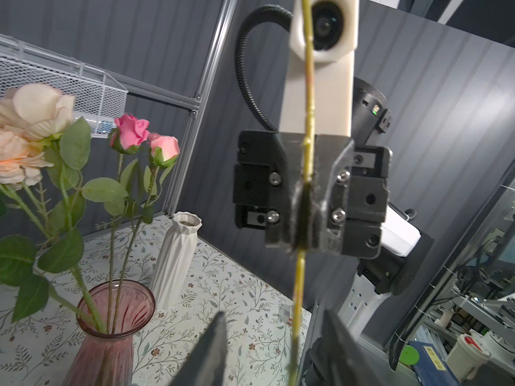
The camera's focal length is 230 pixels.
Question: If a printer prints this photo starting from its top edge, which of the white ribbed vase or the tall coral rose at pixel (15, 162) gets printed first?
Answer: The tall coral rose.

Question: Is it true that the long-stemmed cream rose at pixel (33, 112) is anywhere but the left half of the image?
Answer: No.

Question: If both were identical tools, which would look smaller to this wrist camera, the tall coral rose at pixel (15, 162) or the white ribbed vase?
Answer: The white ribbed vase.

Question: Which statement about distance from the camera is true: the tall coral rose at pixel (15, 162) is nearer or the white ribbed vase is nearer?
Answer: The tall coral rose is nearer.

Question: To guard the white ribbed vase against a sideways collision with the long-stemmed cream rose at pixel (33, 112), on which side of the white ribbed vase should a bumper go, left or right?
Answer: Left.

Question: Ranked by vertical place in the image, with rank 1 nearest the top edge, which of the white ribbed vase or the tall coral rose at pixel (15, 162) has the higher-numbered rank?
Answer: The white ribbed vase.

